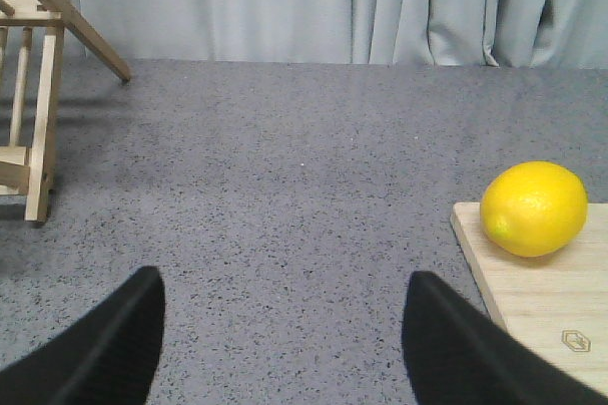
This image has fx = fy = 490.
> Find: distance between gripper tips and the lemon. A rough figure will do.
11in
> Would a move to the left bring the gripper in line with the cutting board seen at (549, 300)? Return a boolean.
false
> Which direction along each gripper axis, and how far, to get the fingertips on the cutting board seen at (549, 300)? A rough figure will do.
right 7in; down 5in; forward 7in
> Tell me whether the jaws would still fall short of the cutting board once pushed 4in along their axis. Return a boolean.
true
